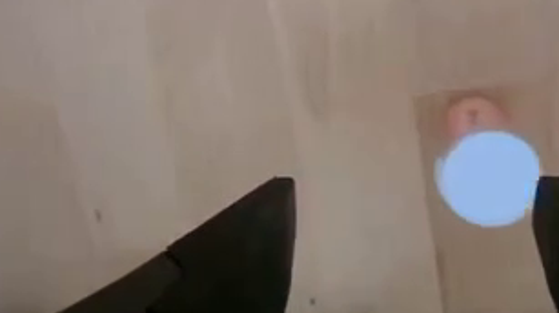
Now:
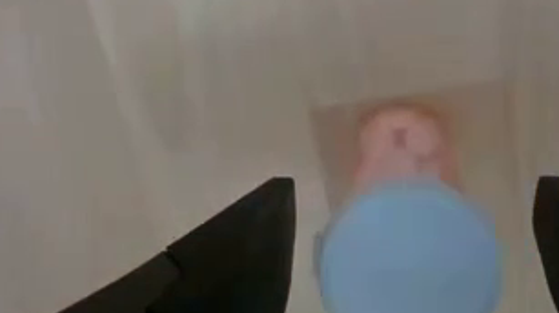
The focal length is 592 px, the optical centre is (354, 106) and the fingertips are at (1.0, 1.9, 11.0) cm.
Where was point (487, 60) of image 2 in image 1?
[534, 61]
